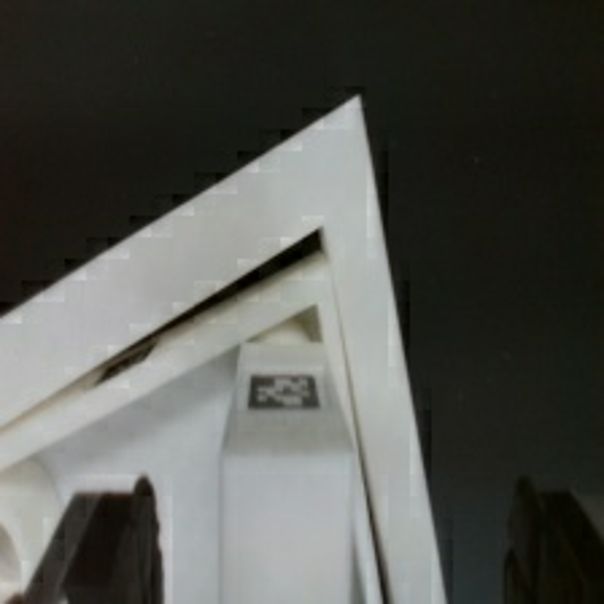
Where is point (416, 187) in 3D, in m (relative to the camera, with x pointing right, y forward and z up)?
(0.047, 0.183, 0.026)

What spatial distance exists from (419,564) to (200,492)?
93mm

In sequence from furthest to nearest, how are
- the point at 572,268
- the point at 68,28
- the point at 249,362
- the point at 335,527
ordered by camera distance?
the point at 572,268 > the point at 68,28 > the point at 249,362 > the point at 335,527

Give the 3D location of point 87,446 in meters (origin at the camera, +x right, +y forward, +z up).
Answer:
(-0.092, 0.181, -0.035)

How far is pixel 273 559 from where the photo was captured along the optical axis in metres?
0.104

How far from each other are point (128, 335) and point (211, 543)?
6.9 cm

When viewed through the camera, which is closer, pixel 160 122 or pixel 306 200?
pixel 306 200

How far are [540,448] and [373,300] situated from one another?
10.2 cm

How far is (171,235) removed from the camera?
14.9 centimetres

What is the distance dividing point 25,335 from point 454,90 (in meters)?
0.173

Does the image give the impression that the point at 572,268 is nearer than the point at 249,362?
No

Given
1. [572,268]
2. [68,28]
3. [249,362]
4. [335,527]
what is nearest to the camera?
[335,527]

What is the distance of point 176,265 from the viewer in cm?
15.0

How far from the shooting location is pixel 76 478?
18.2 centimetres

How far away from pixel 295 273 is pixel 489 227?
9.1 centimetres

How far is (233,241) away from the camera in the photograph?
15.1 cm

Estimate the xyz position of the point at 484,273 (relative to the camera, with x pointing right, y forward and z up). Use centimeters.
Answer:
(7.8, 18.8, 0.6)

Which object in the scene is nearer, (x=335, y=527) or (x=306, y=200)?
(x=335, y=527)

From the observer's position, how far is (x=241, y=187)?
0.149 m

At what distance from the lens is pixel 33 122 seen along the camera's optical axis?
0.169m

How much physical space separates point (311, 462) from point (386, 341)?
0.064 metres

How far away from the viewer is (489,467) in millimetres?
197

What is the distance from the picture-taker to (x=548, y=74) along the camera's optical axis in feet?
0.597
